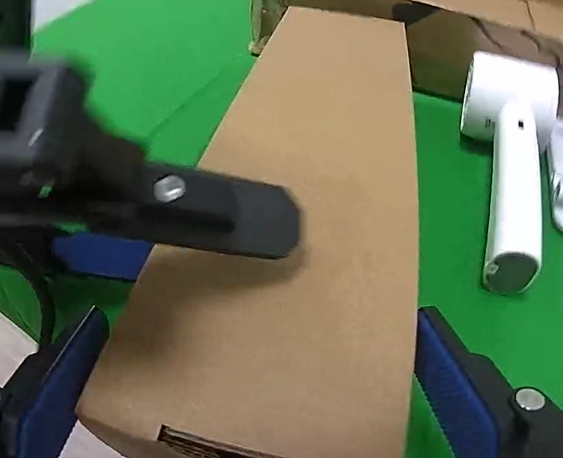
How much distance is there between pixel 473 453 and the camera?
74 millimetres

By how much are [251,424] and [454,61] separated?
25.8 centimetres

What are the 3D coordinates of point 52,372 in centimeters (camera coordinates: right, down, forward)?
(-4.9, 3.3, 7.9)

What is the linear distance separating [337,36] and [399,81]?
0.06 metres

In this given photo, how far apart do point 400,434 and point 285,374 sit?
0.03m

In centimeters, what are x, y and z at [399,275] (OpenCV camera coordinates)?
(3.4, 1.4, 11.8)

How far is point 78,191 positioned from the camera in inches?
2.94

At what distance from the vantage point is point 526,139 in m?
0.19

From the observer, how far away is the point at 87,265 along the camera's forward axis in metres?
0.18

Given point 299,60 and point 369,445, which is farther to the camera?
point 299,60

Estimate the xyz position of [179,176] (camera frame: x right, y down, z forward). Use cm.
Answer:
(-2.2, -1.1, 8.8)

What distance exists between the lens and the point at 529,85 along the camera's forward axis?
0.20 metres

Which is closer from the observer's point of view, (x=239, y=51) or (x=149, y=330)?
(x=149, y=330)

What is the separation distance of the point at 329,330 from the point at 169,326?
0.04 metres

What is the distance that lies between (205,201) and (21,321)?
154 millimetres

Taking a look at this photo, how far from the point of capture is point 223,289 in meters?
0.11

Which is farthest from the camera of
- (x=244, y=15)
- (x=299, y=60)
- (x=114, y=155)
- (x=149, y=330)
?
(x=244, y=15)

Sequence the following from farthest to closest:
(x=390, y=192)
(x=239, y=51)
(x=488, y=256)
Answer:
(x=239, y=51) → (x=488, y=256) → (x=390, y=192)

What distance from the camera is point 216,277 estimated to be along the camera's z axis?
11.4 centimetres

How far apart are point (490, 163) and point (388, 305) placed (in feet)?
0.55

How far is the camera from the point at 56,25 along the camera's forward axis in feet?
1.57

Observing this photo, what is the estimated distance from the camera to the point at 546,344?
15.5 centimetres

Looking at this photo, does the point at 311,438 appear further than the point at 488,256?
No
